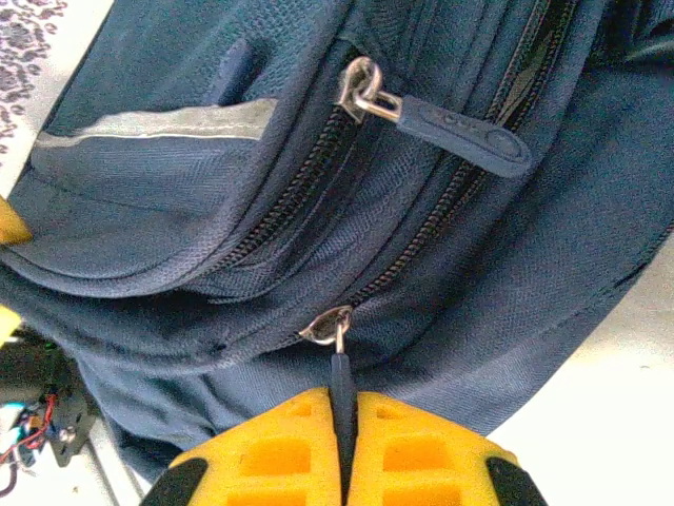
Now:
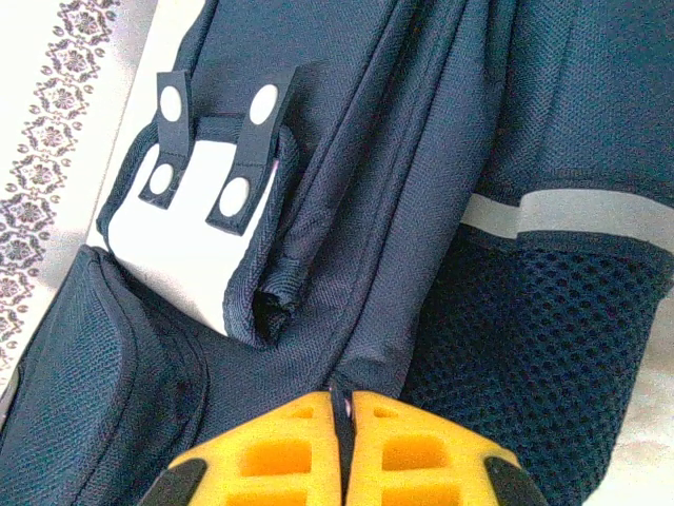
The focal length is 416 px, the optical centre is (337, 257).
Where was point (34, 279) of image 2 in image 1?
[17, 119]
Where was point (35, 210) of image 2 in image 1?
[25, 35]
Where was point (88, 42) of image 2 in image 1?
out of view
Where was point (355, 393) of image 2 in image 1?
on the gripper
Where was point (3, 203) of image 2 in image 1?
out of view
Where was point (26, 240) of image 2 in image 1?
[12, 70]
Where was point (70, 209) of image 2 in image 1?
[67, 45]
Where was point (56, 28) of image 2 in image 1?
out of view
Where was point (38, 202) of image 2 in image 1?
[30, 27]
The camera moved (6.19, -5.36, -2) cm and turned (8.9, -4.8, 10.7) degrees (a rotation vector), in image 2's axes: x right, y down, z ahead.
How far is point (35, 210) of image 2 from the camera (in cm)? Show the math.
Match in image 1: (25, 35)
Lens distortion: small
Without the rotation = (25, 35) rotated by (-8.9, 4.8, -10.7) degrees = (66, 172)
Shift in y = 172 - 210 = -38 px
Pixels from centre = 172 - 257 = -85 px
Depth = (focal length × move down - pixels from centre × move ahead) / shift = (416 × (-5.36) - (-85) × (-2)) / (-38) = (-2229.76 - 170) / (-38) = -2399.76 / (-38) = 63.2 cm
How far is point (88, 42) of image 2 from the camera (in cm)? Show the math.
Match in image 1: out of view, so can't triangulate
Depth by eye ≈ 62.7 cm
